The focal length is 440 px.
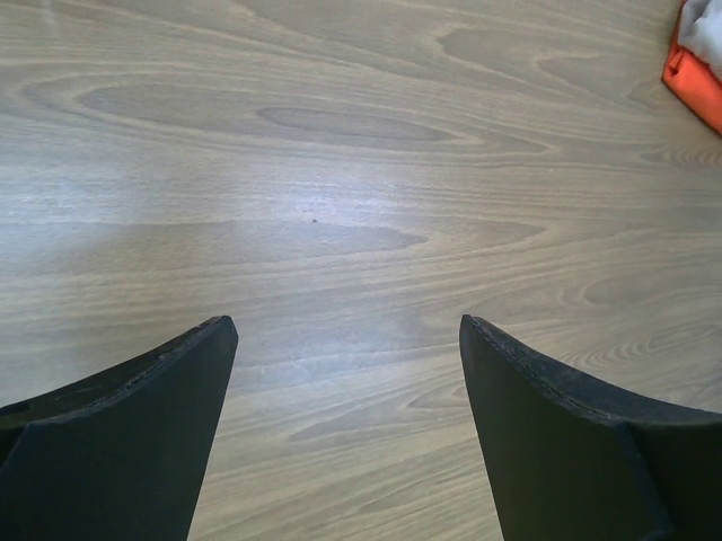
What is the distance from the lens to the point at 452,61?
0.339 meters

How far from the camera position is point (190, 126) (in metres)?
0.255

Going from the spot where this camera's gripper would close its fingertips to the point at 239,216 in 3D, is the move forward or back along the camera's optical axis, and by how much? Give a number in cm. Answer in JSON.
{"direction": "forward", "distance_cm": 12.4}

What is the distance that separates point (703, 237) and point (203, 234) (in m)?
0.581

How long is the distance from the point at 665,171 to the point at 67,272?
566 mm

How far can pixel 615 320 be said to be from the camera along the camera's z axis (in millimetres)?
464

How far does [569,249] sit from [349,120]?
0.251 m

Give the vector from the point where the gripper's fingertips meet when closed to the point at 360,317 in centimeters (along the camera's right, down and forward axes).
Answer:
(0.3, 1.3, 17.0)

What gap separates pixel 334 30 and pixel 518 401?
0.278 metres

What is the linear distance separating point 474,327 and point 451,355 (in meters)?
0.234

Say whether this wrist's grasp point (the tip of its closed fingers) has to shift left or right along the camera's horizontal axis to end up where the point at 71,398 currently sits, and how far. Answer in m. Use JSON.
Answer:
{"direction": "left", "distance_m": 0.048}

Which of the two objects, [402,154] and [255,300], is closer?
[255,300]

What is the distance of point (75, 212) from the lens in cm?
23.2

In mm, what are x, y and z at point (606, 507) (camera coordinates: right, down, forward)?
(36, 35, 65)

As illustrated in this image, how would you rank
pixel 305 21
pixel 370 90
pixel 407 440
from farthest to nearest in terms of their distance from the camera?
1. pixel 407 440
2. pixel 370 90
3. pixel 305 21

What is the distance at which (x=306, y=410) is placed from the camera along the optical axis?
0.304 metres

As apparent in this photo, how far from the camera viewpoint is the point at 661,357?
1.679 feet

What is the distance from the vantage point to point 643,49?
0.452m

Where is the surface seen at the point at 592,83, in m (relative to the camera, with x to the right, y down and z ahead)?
(0.219, -0.185, 0.418)

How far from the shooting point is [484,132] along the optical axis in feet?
1.178

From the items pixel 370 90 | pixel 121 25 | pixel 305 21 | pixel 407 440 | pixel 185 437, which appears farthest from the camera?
pixel 407 440

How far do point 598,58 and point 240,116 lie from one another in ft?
1.163

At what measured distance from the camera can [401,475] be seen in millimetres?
347

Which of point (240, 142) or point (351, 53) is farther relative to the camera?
point (351, 53)

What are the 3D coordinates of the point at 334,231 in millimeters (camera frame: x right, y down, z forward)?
(-20, -31, 304)

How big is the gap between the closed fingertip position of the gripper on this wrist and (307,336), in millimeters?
156
